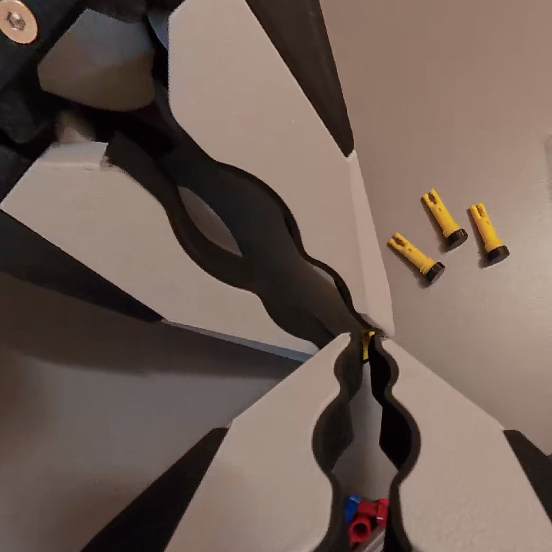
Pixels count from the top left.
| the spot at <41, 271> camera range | 122 millimeters |
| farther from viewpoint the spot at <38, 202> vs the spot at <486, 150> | the spot at <486, 150> |
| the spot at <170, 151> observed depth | 190 millimeters |
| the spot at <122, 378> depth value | 180 millimeters |
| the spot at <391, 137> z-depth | 181 millimeters |
